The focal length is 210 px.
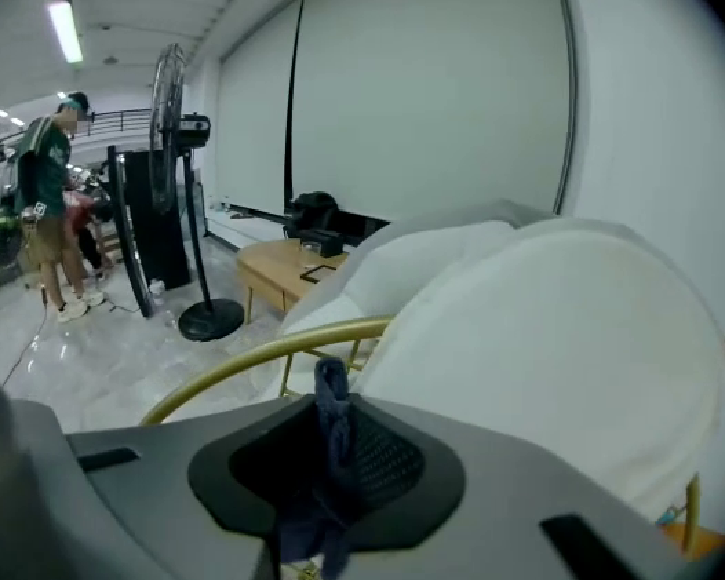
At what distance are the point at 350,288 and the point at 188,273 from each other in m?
1.71

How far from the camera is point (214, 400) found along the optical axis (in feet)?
2.31

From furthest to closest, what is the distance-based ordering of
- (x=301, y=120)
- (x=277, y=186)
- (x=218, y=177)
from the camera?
(x=218, y=177) → (x=277, y=186) → (x=301, y=120)

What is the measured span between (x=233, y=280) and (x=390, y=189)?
142.6 centimetres

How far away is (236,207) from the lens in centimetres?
210.6

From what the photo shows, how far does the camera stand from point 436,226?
0.859 feet

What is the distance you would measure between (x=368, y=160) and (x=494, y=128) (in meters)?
0.66

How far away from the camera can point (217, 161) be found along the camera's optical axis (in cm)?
213.1

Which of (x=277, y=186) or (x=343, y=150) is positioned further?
(x=277, y=186)

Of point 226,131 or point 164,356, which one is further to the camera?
point 226,131

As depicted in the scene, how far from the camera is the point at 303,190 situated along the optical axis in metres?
1.45

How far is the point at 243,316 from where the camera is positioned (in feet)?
3.78

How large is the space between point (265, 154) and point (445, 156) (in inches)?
61.49

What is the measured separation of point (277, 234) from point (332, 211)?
63.8cm

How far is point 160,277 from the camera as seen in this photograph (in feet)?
3.78

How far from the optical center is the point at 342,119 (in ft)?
3.52

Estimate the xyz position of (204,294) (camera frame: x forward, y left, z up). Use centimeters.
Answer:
(103.2, 93.5, -2.3)

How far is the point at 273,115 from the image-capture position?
1.36m

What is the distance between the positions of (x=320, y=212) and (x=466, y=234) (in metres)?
1.12

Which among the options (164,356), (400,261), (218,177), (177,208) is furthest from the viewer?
(218,177)

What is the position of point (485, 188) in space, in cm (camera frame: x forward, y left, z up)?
(80.8, -54.9, 44.4)

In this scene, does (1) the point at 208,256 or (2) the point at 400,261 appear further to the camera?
(1) the point at 208,256

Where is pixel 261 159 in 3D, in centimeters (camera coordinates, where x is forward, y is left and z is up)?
(160.9, 91.4, 123.3)
